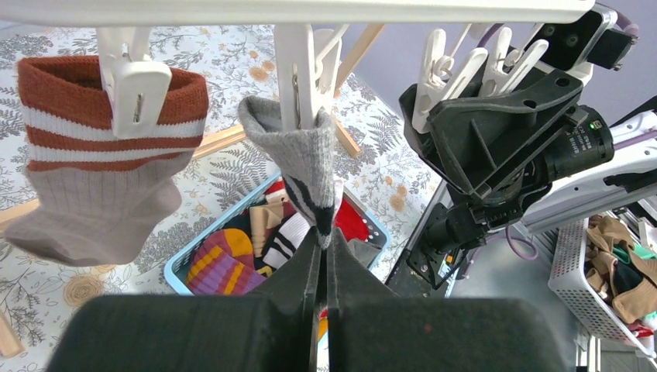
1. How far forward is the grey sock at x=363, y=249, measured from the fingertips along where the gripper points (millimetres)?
155 mm
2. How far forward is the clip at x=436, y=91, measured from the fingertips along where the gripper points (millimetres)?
75 mm
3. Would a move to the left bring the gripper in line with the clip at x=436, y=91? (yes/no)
no
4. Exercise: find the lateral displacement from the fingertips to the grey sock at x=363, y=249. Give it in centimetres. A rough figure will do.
right 5 cm
